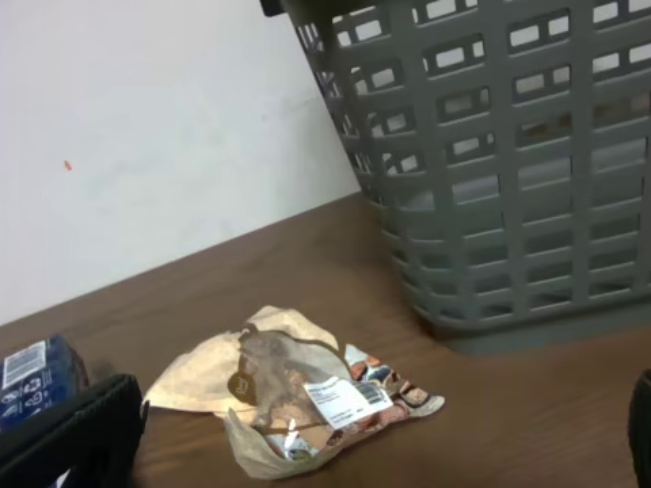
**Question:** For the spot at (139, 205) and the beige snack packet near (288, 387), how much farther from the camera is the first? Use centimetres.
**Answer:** 30.2 centimetres.

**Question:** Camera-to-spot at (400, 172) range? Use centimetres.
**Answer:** 23.9 centimetres.

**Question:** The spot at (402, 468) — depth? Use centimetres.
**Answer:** 26.3 centimetres.

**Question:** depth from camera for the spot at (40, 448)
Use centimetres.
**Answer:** 6.8 centimetres.

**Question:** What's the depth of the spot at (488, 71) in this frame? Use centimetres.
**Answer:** 18.6 centimetres.

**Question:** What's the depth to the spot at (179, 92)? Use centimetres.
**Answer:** 54.9 centimetres.

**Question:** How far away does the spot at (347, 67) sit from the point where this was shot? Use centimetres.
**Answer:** 19.9 centimetres.

